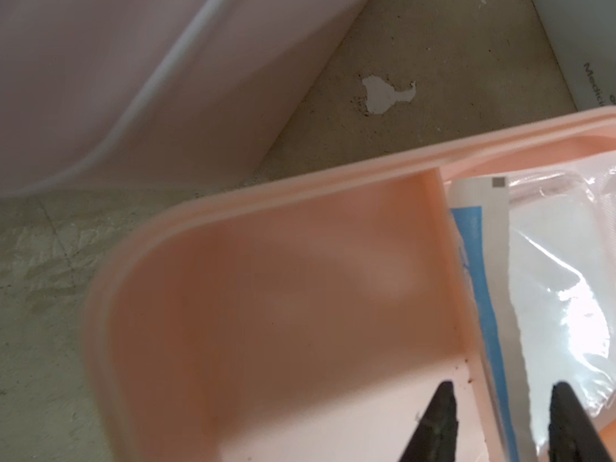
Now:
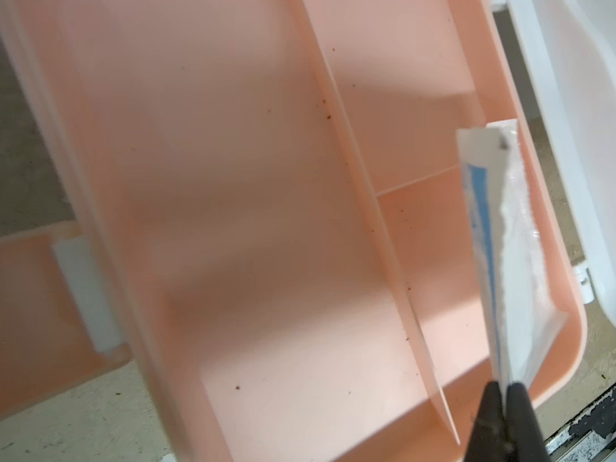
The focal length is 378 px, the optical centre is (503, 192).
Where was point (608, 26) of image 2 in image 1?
out of view
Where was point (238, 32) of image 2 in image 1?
[379, 289]
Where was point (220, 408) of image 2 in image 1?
out of view
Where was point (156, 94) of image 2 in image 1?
[284, 386]
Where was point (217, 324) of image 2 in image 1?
out of view
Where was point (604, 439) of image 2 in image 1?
out of view
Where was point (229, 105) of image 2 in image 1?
[362, 386]
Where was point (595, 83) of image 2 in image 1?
out of view
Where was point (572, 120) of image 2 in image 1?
out of view
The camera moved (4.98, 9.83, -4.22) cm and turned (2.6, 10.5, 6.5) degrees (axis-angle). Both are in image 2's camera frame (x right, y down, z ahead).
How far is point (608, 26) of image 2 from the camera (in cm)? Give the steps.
Match in image 1: out of view, so can't triangulate
Depth by eye ≈ 17.4 cm
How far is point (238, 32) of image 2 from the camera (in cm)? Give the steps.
Match in image 1: (379, 289)
Lens distortion: small, but non-square pixels can throw off triangulation
Depth by eye ≈ 15.0 cm
